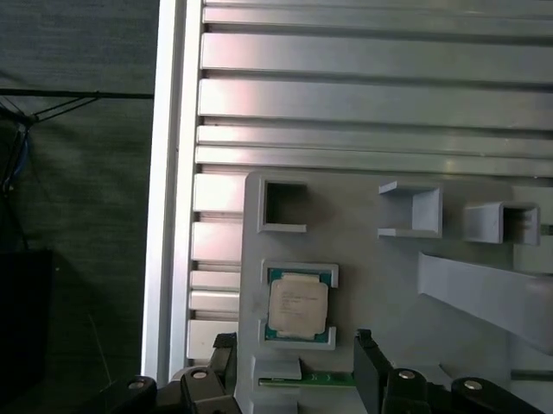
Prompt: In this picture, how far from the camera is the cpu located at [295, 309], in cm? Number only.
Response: 25.6

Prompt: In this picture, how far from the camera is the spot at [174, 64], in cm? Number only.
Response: 28.6

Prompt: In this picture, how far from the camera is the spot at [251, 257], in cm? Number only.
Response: 27.2

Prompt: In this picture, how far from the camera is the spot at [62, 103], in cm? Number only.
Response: 107.0

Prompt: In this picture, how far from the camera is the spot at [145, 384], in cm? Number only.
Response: 10.2

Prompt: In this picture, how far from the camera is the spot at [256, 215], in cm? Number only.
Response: 27.4

